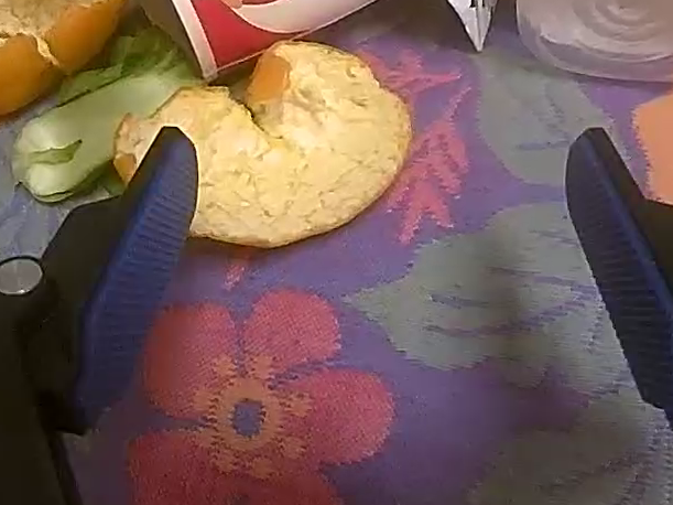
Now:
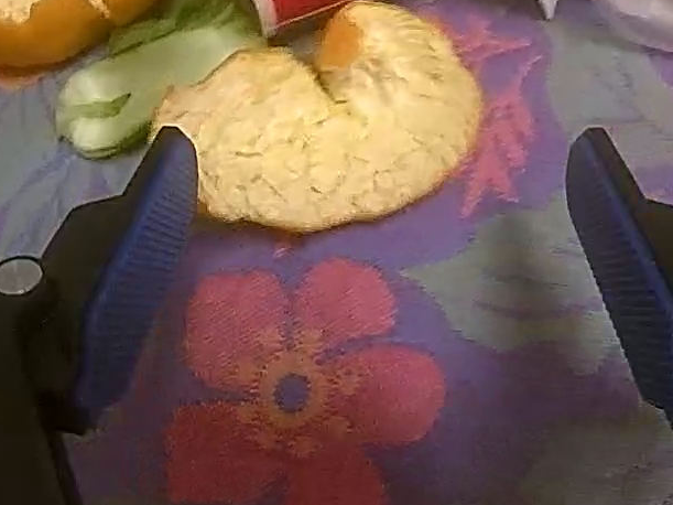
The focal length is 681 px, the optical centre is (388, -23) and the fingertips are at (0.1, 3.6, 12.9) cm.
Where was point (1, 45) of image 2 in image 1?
out of view
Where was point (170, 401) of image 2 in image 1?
[133, 429]
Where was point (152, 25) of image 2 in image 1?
[98, 74]
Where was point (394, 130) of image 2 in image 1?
[331, 156]
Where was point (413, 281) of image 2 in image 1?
[356, 307]
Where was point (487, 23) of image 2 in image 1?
[418, 59]
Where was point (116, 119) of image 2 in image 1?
[69, 165]
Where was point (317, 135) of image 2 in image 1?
[260, 168]
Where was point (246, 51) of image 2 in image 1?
[187, 90]
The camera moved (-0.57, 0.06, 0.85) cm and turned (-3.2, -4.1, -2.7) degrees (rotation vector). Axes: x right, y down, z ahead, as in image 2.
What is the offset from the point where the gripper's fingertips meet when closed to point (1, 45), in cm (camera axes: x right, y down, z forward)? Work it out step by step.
Same point in image 1: out of view, so can't triangulate
Depth ≈ 16.9 cm
Right of the camera ≈ -10.9 cm
Down from the camera ≈ 1.9 cm
Offset = (right, down, depth) − fingertips = (-10.9, 1.9, 16.9) − (0.1, 3.6, 12.9) = (-11.0, -1.7, 4.0) cm
Between the fingers? no
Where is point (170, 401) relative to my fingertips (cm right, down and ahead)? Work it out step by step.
Same point in image 1: (133, 429)
Lens distortion: too large to triangulate
Depth ≈ 11.9 cm
Right of the camera ≈ -4.7 cm
Down from the camera ≈ 9.0 cm
Offset = (right, down, depth) − fingertips = (-4.7, 9.0, 11.9) − (0.1, 3.6, 12.9) = (-4.8, 5.4, -1.0) cm
Between the fingers? no
